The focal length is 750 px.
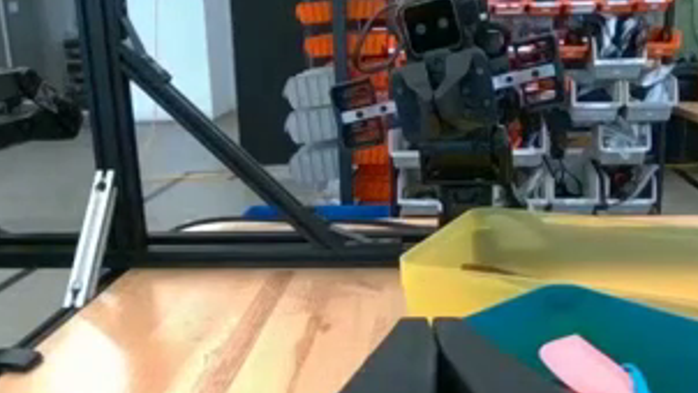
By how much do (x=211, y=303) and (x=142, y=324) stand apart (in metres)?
0.070

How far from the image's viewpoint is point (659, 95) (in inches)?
85.87

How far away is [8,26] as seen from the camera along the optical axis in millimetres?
4758

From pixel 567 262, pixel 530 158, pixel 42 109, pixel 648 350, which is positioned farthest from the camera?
pixel 530 158

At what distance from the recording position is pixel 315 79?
2.796m

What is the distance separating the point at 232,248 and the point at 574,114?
163.3 centimetres

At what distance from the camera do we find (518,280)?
542mm

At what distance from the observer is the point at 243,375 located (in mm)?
557

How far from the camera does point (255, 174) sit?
2.546 feet

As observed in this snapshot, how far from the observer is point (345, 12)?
8.712 feet

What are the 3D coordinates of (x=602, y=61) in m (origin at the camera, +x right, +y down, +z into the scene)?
(0.737, -0.392, 2.178)

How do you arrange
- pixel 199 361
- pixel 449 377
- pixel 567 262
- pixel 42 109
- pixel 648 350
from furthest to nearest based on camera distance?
pixel 42 109 > pixel 567 262 > pixel 199 361 > pixel 648 350 > pixel 449 377

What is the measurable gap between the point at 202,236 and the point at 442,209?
0.276m

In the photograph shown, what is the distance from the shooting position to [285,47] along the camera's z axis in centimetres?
398.1

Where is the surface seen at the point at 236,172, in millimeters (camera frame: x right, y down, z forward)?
(-116, -25, 776)

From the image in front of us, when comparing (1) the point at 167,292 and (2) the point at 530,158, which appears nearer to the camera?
(1) the point at 167,292

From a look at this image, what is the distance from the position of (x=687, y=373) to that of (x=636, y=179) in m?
1.976

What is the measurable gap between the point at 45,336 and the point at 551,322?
1.394ft

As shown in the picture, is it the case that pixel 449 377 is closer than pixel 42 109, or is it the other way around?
pixel 449 377

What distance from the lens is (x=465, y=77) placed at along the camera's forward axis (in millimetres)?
586

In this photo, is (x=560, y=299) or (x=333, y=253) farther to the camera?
(x=333, y=253)

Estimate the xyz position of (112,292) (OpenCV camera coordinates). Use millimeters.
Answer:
(-236, 96, 742)

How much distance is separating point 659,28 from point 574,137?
0.397 metres
